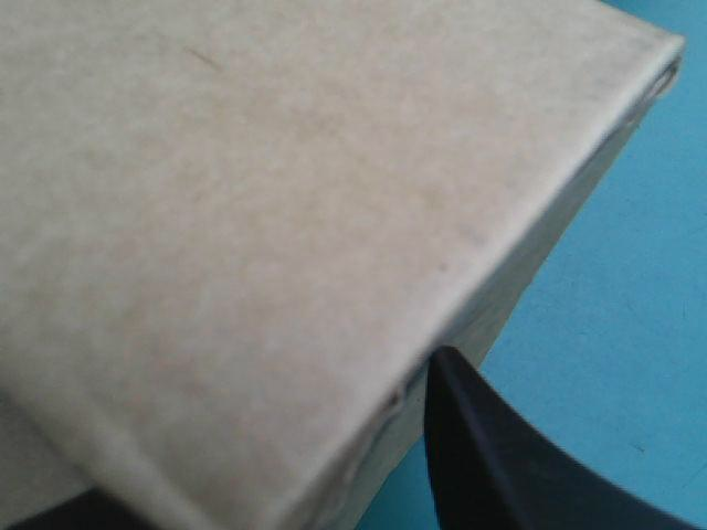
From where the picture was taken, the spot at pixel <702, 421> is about 0.230 meters away.
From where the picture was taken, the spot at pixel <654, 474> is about 0.222 meters away.
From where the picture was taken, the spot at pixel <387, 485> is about 0.223 meters away.
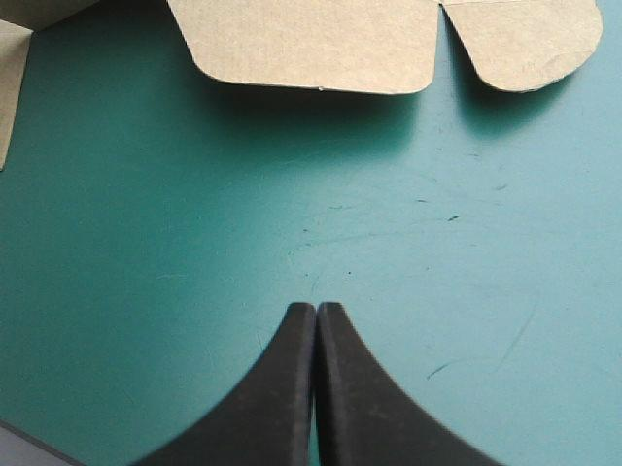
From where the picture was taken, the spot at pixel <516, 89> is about 0.272 meters away.
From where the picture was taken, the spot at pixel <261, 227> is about 0.261 meters away.
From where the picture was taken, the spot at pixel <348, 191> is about 0.267 meters away.
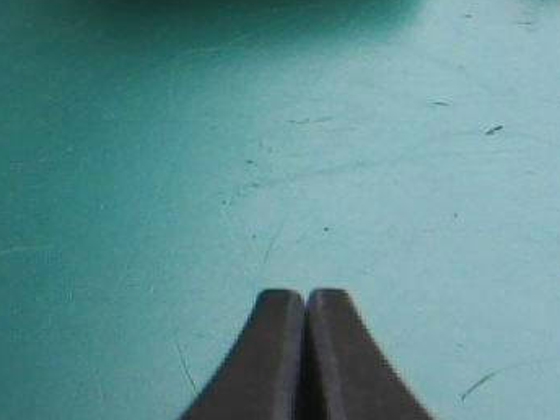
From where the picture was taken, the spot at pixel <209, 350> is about 0.243 meters away.
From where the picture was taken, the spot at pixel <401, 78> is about 0.263 meters away.
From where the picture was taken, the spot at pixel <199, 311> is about 0.246 meters away.
